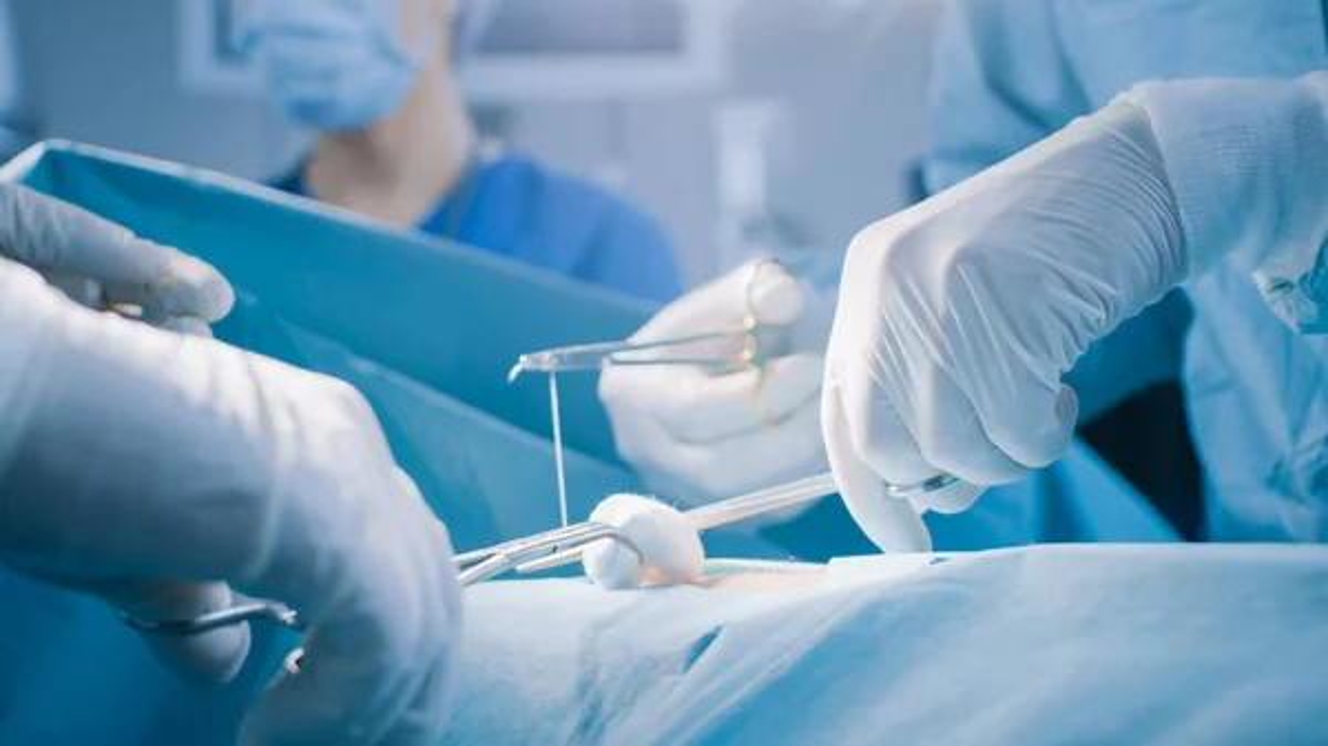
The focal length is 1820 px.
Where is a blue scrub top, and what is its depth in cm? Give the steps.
Location: (552, 226)
Opposite edges: (295, 169), (676, 262)
Size in the image = √((676 - 295)² + (262 - 169)²) = 392 px
Real size ≈ 29.4 cm
Distance from the camera = focal length · real size / size in the image = 1820 · 29.4 / 392 = 136.5 cm
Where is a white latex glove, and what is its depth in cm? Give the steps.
Location: (990, 317)
Opposite edges: (844, 494), (1145, 114)
Size in the image = √((1145 - 844)² + (494 - 114)²) = 485 px
Real size ≈ 17.9 cm
Distance from the camera = focal length · real size / size in the image = 1820 · 17.9 / 485 = 67.2 cm
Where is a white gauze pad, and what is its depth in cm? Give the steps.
Location: (647, 539)
Opposite edges: (587, 545), (704, 552)
Size in the image = √((704 - 587)² + (552 - 545)²) = 117 px
Real size ≈ 4.6 cm
Distance from the camera = focal length · real size / size in the image = 1820 · 4.6 / 117 = 71.6 cm
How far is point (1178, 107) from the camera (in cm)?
67.5
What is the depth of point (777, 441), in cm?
84.1
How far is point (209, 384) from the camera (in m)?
0.546
